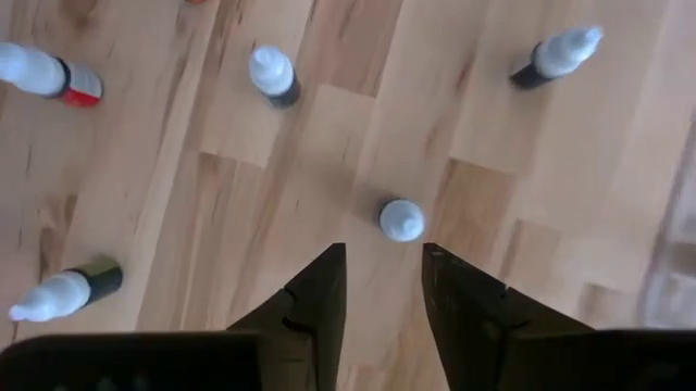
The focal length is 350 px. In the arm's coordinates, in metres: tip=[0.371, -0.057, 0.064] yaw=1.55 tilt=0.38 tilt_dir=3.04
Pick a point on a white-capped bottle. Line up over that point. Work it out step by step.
White-capped bottle: at (401, 221)
Going straight down, the gripper lands at: (369, 234)
Gap right in the image: about 0.011 m
Gap up in the image: about 0.009 m
Image right, in the arm's axes = (cos(yaw), sin(yaw)) = (cos(1.55), sin(1.55)) = (0.021, 1.000)
Image up, in the arm's axes = (-sin(yaw), cos(yaw)) = (-1.000, 0.021)
Move = gap right * image right + gap up * image up = 0.011 * (0.021, 1.000) + 0.009 * (-1.000, 0.021) = (-0.009, 0.011) m
New position = tip + move = (0.371, -0.057) + (-0.009, 0.011) = (0.362, -0.046) m
Length of the move = sqrt((-0.009)^2 + 0.011^2) = 0.014 m
Lined up to begin with (within 0.02 m)? 0.014 < 0.02, so yes
